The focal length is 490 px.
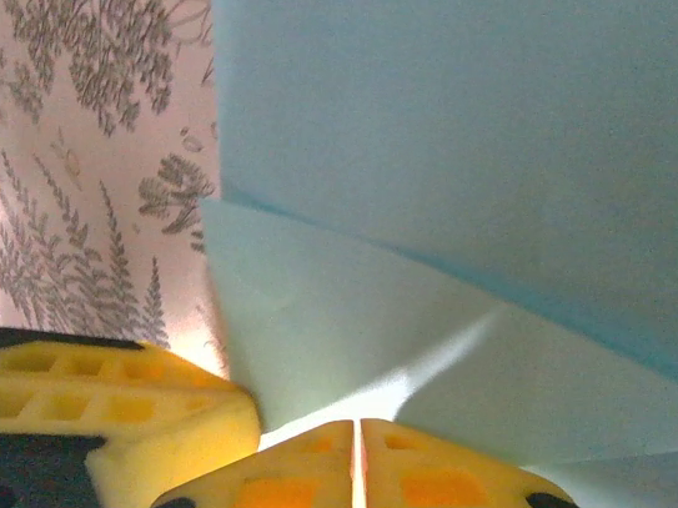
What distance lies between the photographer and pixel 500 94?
0.062 meters

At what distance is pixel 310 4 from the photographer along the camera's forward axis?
3.02 inches

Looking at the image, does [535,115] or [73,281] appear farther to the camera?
[73,281]

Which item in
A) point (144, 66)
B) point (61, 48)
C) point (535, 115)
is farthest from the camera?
point (61, 48)

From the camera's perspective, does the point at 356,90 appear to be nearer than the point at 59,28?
Yes

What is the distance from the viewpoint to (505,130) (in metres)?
0.063

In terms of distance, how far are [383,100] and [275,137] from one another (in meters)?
0.025

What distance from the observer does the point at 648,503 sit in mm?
65

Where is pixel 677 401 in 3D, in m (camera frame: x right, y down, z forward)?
(0.042, 0.018, 0.059)

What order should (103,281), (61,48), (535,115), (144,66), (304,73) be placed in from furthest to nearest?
(103,281), (61,48), (144,66), (304,73), (535,115)

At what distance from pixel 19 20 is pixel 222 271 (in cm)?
10.1

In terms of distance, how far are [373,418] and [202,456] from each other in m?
0.041

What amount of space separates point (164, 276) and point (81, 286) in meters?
0.058

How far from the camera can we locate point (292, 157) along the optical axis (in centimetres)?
8.9

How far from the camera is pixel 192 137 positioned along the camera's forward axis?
106 millimetres

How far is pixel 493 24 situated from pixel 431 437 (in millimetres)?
63

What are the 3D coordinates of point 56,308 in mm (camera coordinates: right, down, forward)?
(-112, 22, 194)

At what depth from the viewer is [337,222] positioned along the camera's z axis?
0.086 meters

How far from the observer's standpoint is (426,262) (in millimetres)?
77

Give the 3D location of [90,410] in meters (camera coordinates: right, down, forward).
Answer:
(-0.051, 0.032, 0.100)

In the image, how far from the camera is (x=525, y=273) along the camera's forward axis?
0.067 metres

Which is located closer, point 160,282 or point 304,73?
point 304,73

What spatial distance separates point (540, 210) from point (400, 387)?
4.2 centimetres
